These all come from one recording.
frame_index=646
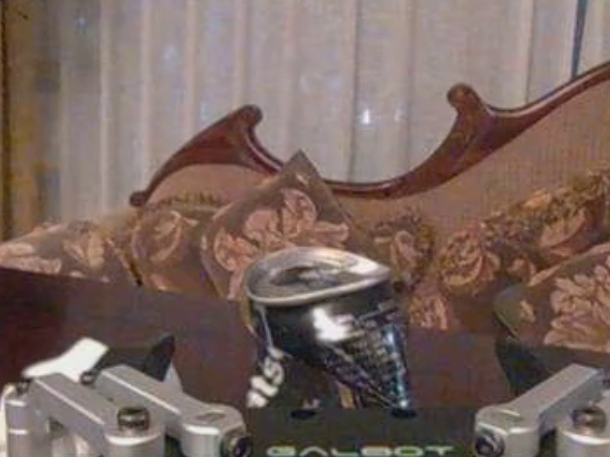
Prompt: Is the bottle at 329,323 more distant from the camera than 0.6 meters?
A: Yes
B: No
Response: B

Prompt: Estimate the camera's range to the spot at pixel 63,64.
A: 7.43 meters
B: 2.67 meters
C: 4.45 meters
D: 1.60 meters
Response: B

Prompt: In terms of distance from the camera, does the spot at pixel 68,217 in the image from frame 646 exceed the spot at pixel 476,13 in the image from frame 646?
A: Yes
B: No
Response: A

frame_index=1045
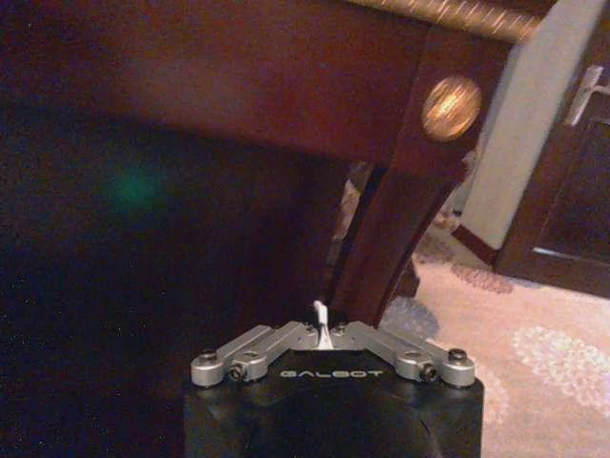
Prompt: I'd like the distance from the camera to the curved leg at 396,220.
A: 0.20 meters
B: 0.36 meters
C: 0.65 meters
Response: B

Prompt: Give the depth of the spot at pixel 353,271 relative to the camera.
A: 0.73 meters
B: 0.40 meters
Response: B

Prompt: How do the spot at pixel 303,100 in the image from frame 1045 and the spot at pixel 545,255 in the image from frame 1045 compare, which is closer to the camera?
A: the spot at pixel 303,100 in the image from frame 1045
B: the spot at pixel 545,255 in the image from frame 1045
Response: A

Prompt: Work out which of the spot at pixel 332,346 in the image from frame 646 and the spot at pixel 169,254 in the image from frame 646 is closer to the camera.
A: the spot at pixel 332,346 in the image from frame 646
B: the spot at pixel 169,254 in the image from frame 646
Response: A

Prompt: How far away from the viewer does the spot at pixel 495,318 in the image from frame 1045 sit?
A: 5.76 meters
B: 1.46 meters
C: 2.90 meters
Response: B

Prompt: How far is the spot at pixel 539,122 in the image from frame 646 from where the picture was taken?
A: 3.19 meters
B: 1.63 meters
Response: B

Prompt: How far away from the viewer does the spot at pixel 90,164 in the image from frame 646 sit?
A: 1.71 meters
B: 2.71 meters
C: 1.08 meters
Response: B

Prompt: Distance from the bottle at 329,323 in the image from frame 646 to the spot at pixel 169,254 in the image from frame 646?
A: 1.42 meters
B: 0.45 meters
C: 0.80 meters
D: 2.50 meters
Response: A

